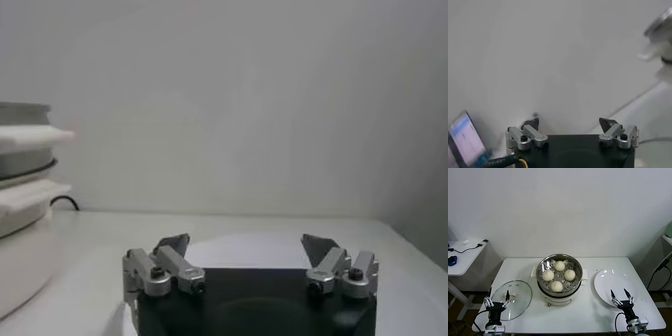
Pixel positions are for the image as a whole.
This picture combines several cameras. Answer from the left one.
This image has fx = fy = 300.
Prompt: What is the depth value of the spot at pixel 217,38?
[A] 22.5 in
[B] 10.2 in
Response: [A]

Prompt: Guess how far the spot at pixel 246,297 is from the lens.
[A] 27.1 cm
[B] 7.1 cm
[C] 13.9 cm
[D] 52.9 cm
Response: [C]

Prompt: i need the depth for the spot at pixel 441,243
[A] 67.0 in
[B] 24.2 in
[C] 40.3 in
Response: [B]

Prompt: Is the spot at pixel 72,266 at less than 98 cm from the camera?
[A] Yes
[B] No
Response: [A]

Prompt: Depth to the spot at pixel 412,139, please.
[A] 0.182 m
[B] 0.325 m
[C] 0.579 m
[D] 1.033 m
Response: [C]

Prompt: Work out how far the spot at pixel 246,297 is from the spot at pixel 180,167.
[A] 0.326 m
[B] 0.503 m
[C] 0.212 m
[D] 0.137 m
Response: [B]

